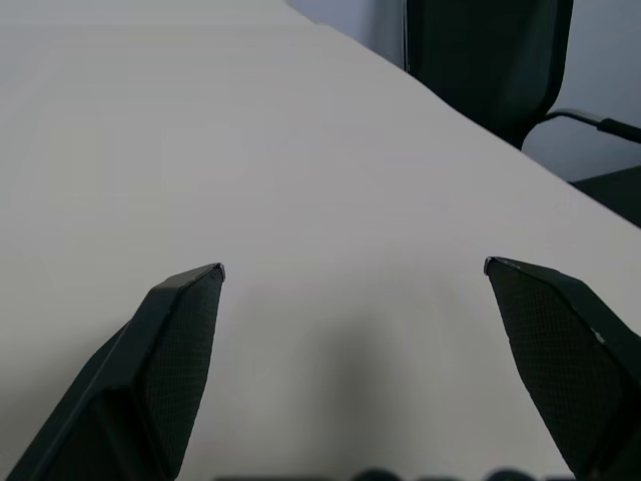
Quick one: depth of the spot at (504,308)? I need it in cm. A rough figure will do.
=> Close to 10 cm.
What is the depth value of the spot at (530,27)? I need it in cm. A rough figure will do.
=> It's 81 cm away.
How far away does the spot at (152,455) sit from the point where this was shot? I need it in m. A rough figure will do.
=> I'd say 0.06 m.
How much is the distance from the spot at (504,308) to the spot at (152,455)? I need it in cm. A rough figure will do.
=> Best guess: 8 cm.
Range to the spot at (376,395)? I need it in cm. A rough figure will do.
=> Maybe 12 cm.
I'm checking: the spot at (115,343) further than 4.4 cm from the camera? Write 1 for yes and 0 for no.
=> 1
